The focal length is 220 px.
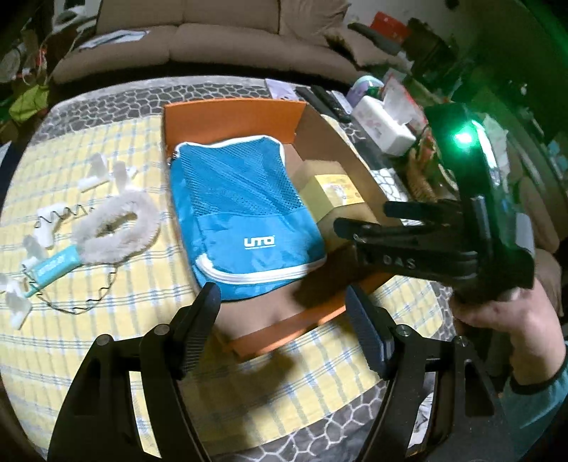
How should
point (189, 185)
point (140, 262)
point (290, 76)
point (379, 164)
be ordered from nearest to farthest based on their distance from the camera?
point (140, 262)
point (189, 185)
point (379, 164)
point (290, 76)

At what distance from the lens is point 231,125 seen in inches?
12.10

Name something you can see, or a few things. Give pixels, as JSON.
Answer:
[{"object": "teal sleeve", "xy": [535, 401]}, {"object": "yellow checked cloth", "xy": [88, 160]}, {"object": "beige sofa", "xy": [212, 38]}, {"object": "coiled wire", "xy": [88, 302]}, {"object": "fluffy white ring", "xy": [117, 227]}]

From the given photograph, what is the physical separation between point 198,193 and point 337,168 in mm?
195

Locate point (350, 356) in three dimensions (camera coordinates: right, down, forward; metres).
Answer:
(0.088, 0.164, 0.240)

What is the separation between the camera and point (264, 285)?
0.770 feet

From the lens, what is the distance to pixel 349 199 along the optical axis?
0.280 m

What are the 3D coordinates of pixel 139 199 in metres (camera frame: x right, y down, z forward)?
(-0.171, -0.036, 0.221)

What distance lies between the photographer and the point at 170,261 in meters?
0.225

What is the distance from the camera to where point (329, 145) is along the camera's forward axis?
330 millimetres

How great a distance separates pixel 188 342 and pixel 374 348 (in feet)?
0.242

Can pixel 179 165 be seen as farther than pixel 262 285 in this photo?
Yes

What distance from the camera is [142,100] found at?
34.4 cm

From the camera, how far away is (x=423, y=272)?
0.343 ft

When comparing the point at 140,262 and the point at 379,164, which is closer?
the point at 140,262

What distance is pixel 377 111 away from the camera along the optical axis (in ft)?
1.547

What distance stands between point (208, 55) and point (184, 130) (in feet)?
2.546

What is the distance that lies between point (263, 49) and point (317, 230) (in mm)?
1015
